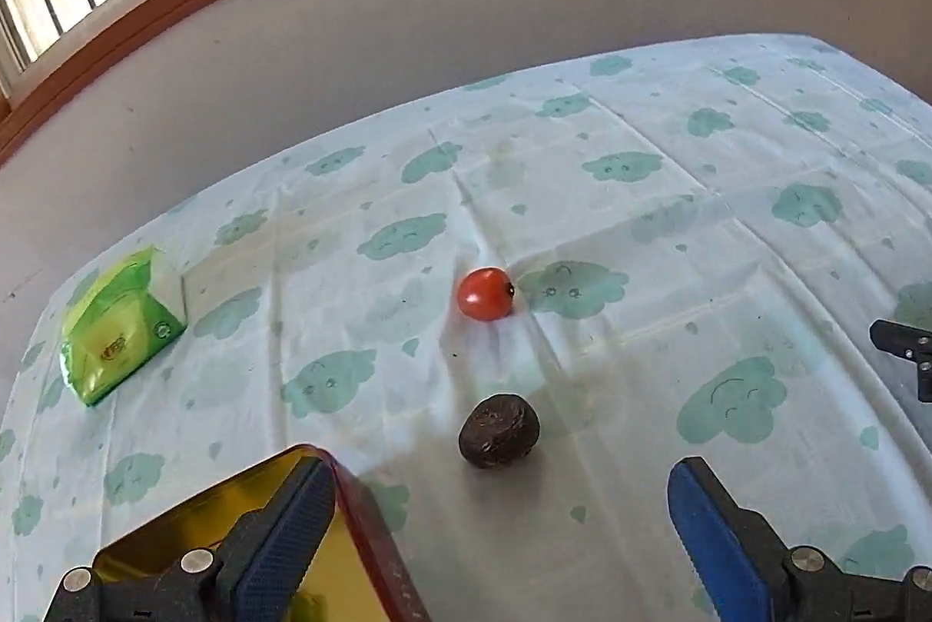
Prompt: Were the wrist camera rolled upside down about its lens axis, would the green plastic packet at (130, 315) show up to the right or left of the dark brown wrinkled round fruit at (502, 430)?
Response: Right.

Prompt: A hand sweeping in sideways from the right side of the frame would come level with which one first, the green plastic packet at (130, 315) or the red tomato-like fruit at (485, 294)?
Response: The red tomato-like fruit.

